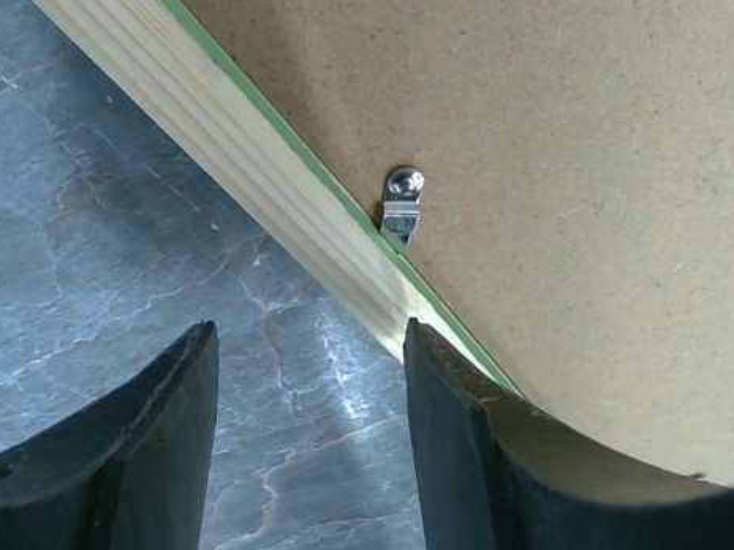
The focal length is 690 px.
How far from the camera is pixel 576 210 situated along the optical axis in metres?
0.156

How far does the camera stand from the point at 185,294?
16.7cm

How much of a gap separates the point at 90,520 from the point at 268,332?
118 mm

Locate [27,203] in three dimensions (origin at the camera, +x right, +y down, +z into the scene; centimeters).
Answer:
(-7.3, -1.5, 14.1)

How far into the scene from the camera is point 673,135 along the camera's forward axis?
5.75 inches

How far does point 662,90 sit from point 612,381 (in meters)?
0.094

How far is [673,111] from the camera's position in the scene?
142 mm

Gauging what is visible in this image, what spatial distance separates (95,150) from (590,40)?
9.9 cm

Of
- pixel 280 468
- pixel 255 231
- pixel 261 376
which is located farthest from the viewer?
pixel 280 468

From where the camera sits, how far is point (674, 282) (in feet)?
0.582

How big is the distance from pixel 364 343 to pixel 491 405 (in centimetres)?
9.3

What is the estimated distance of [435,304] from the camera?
16.3cm

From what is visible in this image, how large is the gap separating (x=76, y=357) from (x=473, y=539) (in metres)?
0.125

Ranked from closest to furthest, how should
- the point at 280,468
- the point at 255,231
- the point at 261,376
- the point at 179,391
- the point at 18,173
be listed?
the point at 179,391 < the point at 18,173 < the point at 255,231 < the point at 261,376 < the point at 280,468

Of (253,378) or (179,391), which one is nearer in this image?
(179,391)

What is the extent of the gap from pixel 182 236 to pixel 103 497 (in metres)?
0.095

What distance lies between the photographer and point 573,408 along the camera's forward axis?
209mm

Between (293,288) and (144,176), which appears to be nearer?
(144,176)

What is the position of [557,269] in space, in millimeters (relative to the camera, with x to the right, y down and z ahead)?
(45, -1, 168)

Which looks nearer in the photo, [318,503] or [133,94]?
[133,94]

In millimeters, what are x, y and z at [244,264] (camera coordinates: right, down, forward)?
(-30, -3, 163)

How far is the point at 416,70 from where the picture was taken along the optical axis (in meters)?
0.126

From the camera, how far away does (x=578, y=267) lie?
0.554 ft
